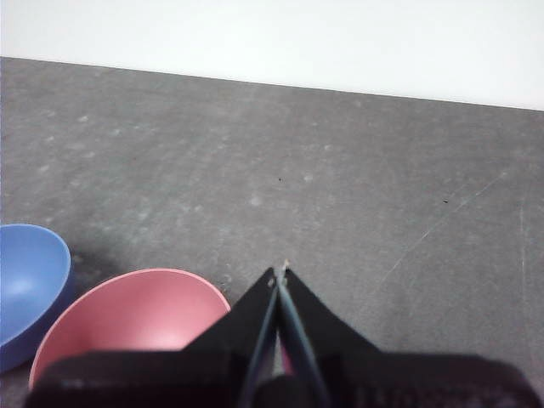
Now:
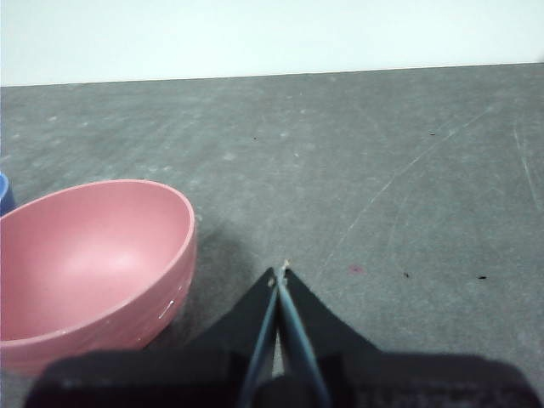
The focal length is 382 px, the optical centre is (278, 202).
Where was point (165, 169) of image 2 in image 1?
[197, 209]
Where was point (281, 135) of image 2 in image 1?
[305, 179]
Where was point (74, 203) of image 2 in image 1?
[131, 285]
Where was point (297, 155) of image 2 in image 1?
[318, 209]
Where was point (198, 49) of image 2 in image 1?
[228, 52]
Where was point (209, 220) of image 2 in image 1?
[237, 282]
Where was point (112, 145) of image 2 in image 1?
[145, 168]
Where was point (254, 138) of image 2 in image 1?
[279, 179]
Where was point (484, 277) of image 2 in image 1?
hidden
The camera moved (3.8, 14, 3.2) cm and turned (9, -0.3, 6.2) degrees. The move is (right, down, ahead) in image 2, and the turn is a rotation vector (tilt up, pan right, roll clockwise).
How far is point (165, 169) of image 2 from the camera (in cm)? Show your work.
Same point in image 1: (197, 209)
Lens distortion: small
Without the rotation = (197, 209) rotated by (-9, 0.3, -6.2) degrees = (202, 278)
Parallax in y = 278 - 169 = 109 px
Pixels from centre = 278 - 202 = 76 px
Depth = (focal length × move down - pixels from centre × move ahead) / parallax = (382 × 14 - 76 × 3.2) / 109 = (5348 - 243.2) / 109 = 5104.8 / 109 = 46.8 cm
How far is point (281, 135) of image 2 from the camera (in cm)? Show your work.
Same point in image 1: (305, 179)
Lens distortion: small
Without the rotation = (305, 179) rotated by (-9, 0.3, -6.2) degrees = (308, 236)
Parallax in y = 236 - 135 = 101 px
Pixels from centre = 236 - 202 = 34 px
Depth = (focal length × move down - pixels from centre × move ahead) / parallax = (382 × 14 - 34 × 3.2) / 101 = (5348 - 108.8) / 101 = 5239.2 / 101 = 51.9 cm
